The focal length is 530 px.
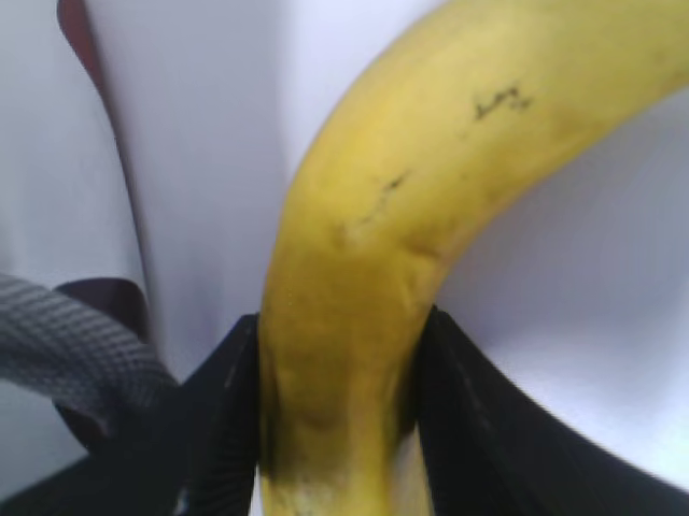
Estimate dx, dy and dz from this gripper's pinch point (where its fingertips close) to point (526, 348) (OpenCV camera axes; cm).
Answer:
(4.5, 0.2, 0.8)

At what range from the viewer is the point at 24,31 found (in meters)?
0.15

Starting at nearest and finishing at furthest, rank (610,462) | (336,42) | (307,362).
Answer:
(610,462) → (307,362) → (336,42)

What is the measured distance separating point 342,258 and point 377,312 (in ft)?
0.04

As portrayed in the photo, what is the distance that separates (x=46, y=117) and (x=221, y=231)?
0.06 metres

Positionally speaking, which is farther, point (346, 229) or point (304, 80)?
point (304, 80)

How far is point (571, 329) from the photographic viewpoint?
0.12m

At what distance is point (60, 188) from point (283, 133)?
2.58 inches

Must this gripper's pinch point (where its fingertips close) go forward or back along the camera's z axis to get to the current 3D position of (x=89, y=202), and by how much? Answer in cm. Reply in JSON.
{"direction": "forward", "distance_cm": 3.7}

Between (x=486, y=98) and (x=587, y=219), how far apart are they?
5.3cm

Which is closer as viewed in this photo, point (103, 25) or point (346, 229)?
point (346, 229)

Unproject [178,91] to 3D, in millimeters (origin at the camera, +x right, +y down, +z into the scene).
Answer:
(-52, -45, 163)

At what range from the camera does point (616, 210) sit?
11.3 cm

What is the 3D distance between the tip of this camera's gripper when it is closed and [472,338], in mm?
37

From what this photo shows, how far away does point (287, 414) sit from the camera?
0.328 ft

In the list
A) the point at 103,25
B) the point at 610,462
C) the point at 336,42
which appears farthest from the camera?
the point at 103,25

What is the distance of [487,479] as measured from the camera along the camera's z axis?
2.68 inches

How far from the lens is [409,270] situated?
0.09 m

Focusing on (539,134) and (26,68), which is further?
(26,68)

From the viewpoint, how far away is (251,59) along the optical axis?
14.8 cm

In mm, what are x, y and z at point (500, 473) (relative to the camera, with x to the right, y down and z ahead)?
(18, 28, 63)

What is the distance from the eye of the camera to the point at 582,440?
0.235 feet

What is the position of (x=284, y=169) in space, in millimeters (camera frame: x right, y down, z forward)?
(-18, -20, 150)

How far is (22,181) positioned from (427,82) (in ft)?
0.39

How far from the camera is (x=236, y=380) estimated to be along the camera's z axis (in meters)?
0.09

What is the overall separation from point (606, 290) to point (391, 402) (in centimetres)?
5.5

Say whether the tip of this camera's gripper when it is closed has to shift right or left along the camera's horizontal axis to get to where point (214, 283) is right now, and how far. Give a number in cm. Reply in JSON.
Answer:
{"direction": "left", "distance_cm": 4.2}
